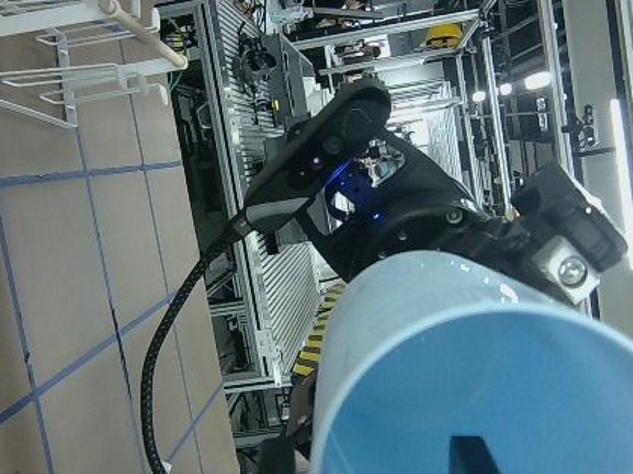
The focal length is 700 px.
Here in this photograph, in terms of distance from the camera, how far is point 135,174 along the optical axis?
3.880 feet

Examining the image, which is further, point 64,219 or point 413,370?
point 64,219

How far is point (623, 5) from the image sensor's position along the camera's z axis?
4.334ft

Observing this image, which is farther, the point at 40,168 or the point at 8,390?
the point at 40,168

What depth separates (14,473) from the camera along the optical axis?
2.406ft

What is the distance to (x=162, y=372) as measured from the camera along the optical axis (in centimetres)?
118.0

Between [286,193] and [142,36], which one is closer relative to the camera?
[286,193]

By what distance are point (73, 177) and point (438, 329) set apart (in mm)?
830

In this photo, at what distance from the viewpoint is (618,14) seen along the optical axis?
4.386 ft

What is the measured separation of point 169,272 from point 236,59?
3.432ft

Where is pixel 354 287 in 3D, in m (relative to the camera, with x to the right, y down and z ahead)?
(0.012, 0.016, 0.217)

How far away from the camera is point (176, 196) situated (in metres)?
1.379

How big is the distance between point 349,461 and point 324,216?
0.470ft

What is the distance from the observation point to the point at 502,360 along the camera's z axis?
219mm

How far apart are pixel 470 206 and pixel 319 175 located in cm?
6.8

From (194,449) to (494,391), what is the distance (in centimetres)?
114.8

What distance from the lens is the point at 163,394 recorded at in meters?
1.174

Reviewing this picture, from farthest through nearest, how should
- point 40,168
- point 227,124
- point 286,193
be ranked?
point 227,124 > point 40,168 > point 286,193

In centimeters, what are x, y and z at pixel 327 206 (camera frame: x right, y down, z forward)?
(0.5, -1.4, 32.0)

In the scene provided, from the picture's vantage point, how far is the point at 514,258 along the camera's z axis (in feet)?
0.763

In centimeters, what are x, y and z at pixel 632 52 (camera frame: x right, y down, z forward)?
(60.6, -35.6, 132.8)

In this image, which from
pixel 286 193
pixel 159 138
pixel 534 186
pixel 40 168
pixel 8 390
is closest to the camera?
pixel 534 186

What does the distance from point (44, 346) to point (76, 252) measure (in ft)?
0.501
